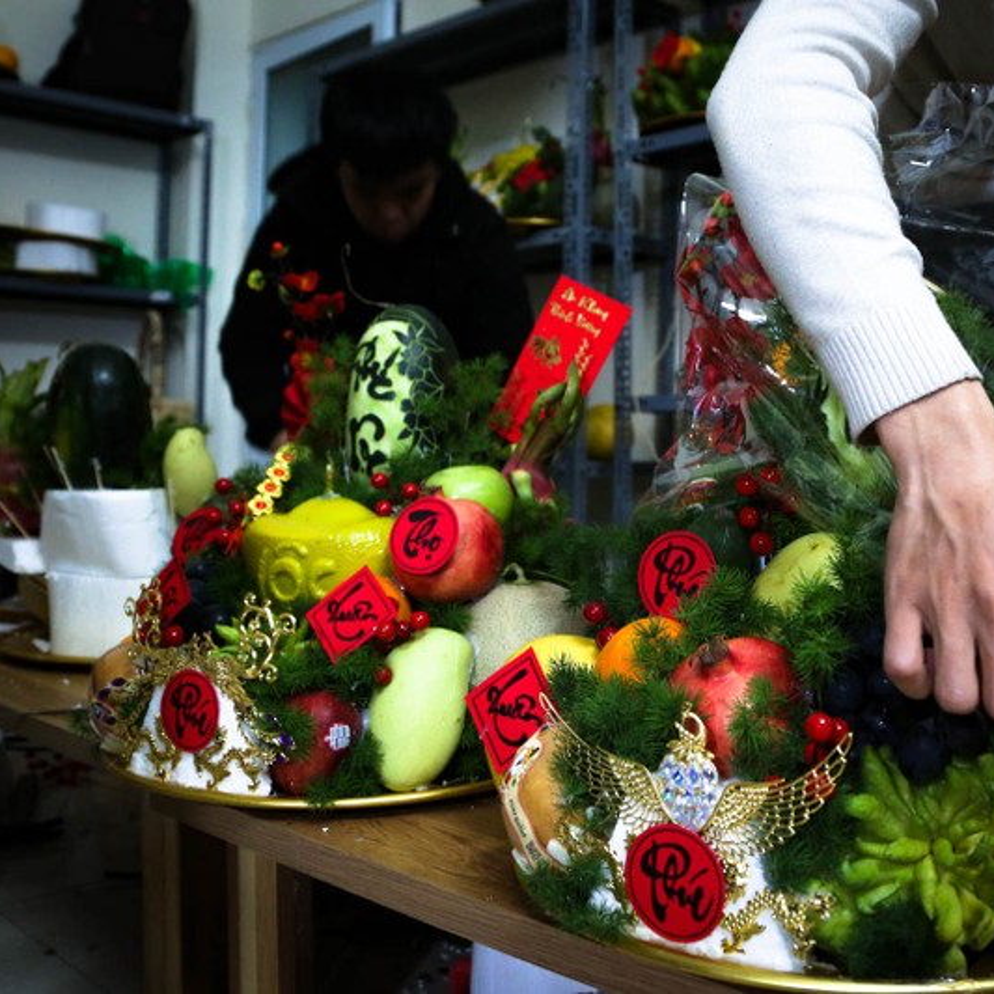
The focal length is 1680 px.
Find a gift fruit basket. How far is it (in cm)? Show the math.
Pixel: (351, 577)
Opposite edges: (176, 789), (590, 293)
Size in pixels = √((590 - 176)² + (789 - 293)²) = 646 px
Real size ≈ 43.7 cm
Depth = focal length × real size / size in pixels = 1680 × 43.7 / 646 = 113.6 cm
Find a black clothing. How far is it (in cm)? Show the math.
Pixel: (383, 275)
Opposite edges: (226, 316), (513, 245)
Size in pixels = √((513 - 226)² + (316 - 245)²) = 296 px
Real size ≈ 41.8 cm
Depth = focal length × real size / size in pixels = 1680 × 41.8 / 296 = 237.2 cm
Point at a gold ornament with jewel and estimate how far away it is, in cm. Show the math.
Pixel: (705, 817)
Opposite edges: (549, 724), (825, 899)
Size in pixels = √((825 - 549)² + (899 - 724)²) = 327 px
Real size ≈ 16.0 cm
Depth = focal length × real size / size in pixels = 1680 × 16.0 / 327 = 82.2 cm
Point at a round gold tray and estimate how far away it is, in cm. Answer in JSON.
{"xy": [972, 983], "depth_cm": 78.3}
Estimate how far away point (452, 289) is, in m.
2.34
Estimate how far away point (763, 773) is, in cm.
82.2
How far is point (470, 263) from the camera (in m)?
2.35
